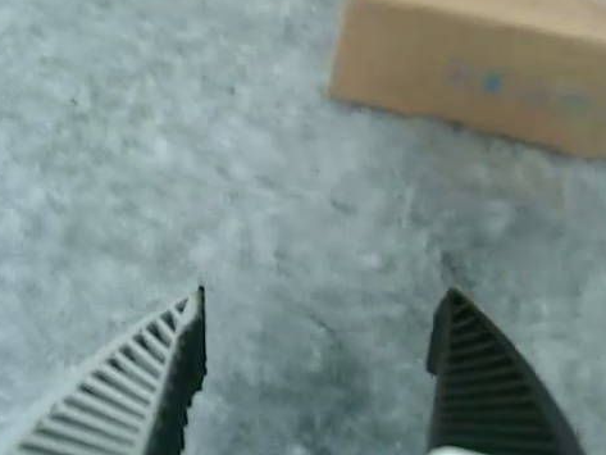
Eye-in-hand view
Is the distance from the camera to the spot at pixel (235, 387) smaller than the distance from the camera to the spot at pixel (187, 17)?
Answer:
Yes.
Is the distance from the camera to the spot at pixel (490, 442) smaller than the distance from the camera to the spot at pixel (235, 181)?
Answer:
Yes.
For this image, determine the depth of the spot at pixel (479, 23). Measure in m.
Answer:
0.148 metres.
